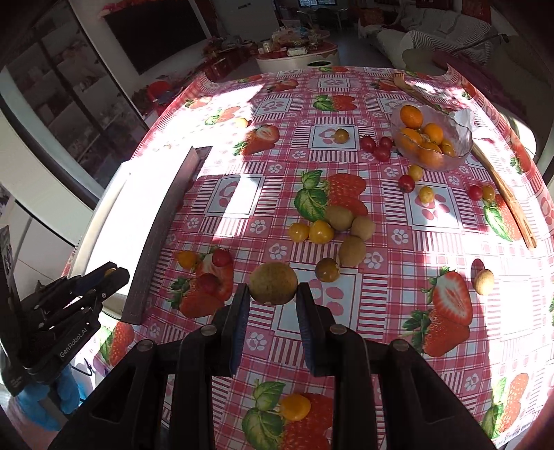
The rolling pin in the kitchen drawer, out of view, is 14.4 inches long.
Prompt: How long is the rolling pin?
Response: The rolling pin is 14.4 inches long.

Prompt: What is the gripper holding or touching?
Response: A round, brownish object

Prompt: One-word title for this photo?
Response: Tabletop

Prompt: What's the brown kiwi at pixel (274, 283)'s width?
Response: Approx. 2.7 cm.

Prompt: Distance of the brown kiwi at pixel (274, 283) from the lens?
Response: Approx. 11.1 cm.

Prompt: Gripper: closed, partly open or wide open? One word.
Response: Partly

